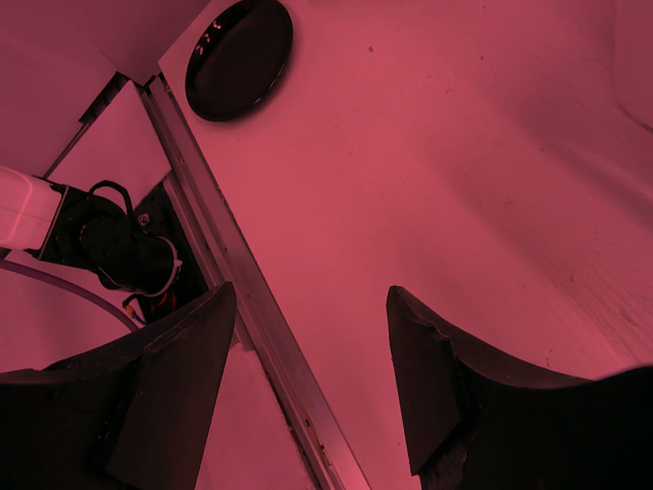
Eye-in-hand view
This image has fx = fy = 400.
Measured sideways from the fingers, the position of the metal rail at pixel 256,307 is 6.2cm left.
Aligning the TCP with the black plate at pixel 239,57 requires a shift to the left.
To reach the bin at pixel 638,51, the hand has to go right.
